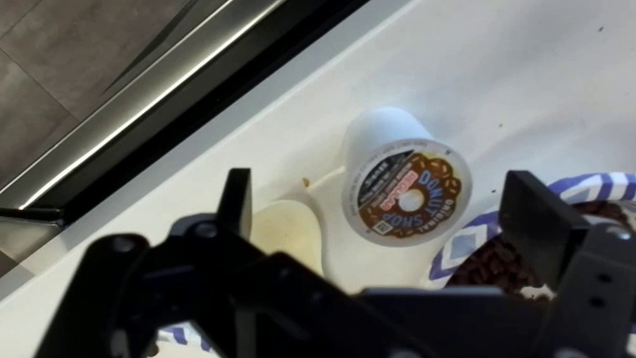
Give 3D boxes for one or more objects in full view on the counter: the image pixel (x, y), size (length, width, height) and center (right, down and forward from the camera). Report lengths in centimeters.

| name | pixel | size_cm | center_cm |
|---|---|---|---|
| cream plastic object | [403, 186] | [4.8, 4.6, 4.9] | [3.2, -0.6, 20.1] |

